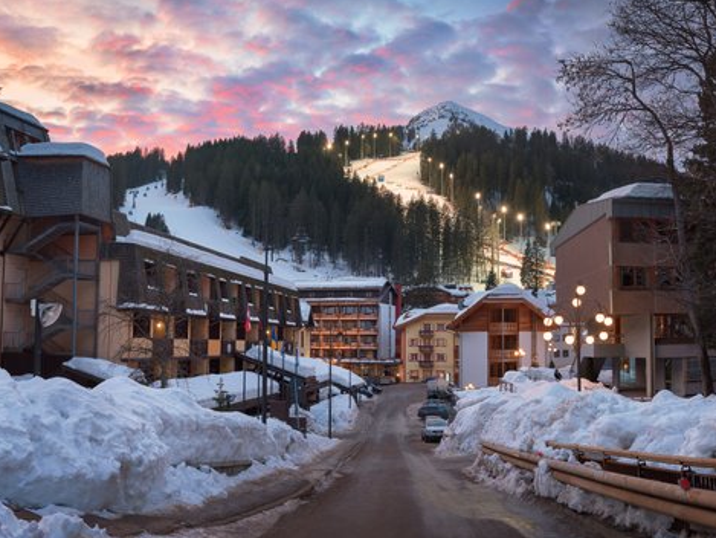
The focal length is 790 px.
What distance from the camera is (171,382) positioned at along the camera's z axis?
52.3 m

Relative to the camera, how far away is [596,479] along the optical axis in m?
12.0

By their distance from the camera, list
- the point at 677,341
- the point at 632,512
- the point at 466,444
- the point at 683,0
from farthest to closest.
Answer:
the point at 677,341, the point at 466,444, the point at 683,0, the point at 632,512

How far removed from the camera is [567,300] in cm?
6204

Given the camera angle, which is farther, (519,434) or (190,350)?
(190,350)

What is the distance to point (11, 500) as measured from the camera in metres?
10.4

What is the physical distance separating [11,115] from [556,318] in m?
38.7

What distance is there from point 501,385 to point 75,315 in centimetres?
2901

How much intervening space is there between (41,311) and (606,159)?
21.5 metres

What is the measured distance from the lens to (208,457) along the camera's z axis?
61.1 ft

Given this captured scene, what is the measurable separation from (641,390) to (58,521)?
5170cm

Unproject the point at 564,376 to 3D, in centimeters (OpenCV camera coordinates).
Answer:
(1640, 856, 6239)

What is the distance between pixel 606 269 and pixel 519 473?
35.7m

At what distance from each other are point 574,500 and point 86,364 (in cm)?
4138

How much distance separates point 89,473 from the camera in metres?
11.5

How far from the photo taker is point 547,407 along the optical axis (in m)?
24.5

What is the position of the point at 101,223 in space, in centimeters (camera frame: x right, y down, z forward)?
(-1699, -299, 5307)

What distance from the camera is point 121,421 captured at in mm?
13411

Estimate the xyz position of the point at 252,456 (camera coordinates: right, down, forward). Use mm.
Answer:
(-3008, 5354, 22761)

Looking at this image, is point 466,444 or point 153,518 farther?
point 466,444

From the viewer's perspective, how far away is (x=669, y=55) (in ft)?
69.1

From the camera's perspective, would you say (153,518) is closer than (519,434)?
Yes

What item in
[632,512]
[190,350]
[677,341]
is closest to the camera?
[632,512]
